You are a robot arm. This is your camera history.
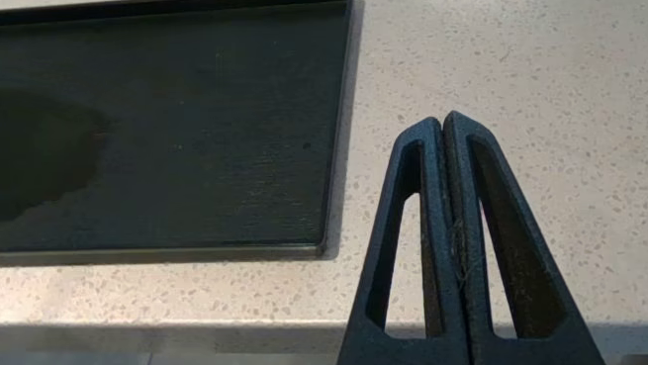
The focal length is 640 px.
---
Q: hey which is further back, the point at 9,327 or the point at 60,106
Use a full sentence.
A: Comparing the point at 9,327 with the point at 60,106, the object at greater depth is the point at 60,106.
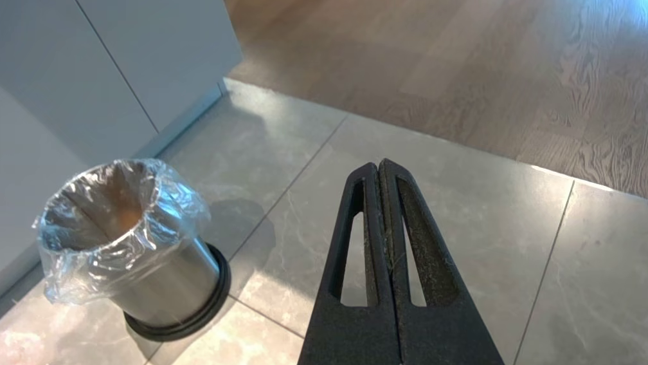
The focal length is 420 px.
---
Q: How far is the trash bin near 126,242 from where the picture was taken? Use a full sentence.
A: The distance between the camera and the trash bin near 126,242 comes out to 61.7 cm.
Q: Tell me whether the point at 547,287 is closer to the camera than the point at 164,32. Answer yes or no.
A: Yes
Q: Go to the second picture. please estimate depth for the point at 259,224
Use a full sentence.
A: Along the camera's viewing axis, the point at 259,224 is 95.5 cm out.
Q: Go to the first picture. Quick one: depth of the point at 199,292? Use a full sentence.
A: Looking through the camera, the point at 199,292 is about 36.1 cm away.
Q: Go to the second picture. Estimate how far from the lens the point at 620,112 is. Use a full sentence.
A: The point at 620,112 has a depth from the camera of 100.0 cm.
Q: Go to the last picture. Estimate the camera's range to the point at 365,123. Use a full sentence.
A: In camera coordinates, the point at 365,123 has a depth of 111.7 cm.
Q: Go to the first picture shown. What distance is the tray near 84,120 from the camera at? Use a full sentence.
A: Seen from the camera, the tray near 84,120 lies at a depth of 46.7 cm.
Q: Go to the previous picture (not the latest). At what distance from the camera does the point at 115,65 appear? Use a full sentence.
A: The point at 115,65 appears at a camera distance of 50.2 cm.
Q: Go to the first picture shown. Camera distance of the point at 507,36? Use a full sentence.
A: Looking through the camera, the point at 507,36 is about 44.9 cm away.
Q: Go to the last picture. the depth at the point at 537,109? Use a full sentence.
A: The camera depth at the point at 537,109 is 105.2 cm.
